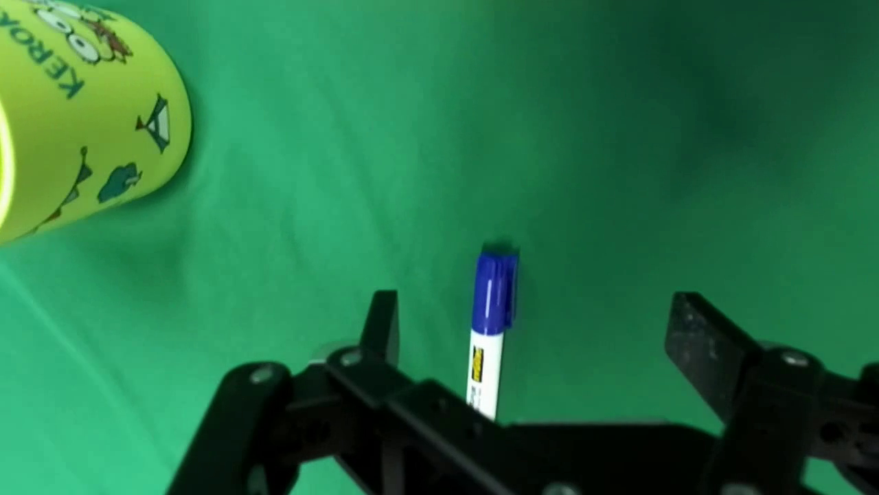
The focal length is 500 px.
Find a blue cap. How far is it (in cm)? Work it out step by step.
Location: (496, 267)
Edge pixels: (491, 334), (499, 255)
Apparent size = sqrt((499 - 491)^2 + (334 - 255)^2) = 79 px
True size ≈ 3.8 cm
Distance from the camera = focal length * true size / apparent size = 500 * 3.8 / 79 = 24.1 cm
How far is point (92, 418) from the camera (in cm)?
29.1
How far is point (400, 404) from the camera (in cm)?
9.1
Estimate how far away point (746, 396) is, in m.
0.094
